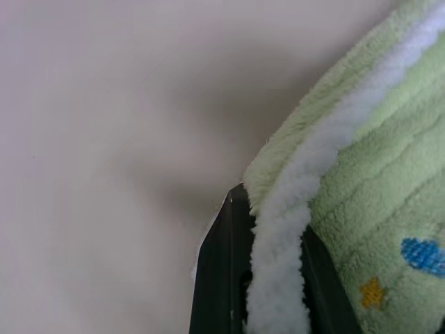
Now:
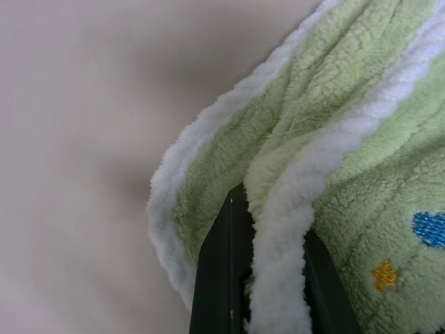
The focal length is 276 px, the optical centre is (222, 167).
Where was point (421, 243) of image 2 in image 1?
moved
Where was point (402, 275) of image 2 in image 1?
moved
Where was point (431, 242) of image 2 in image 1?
moved
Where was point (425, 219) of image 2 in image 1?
moved
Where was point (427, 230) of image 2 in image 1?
moved
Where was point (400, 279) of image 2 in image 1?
moved
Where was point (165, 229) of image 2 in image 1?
hidden
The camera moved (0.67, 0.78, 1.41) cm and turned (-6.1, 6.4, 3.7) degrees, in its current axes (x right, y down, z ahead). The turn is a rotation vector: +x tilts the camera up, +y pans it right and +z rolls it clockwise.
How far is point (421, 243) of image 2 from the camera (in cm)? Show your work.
Same point in image 1: it moved, so can't triangulate
Estimated depth ≈ 7.7 cm
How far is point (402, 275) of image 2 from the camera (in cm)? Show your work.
Same point in image 1: it moved, so can't triangulate
Estimated depth ≈ 7.7 cm
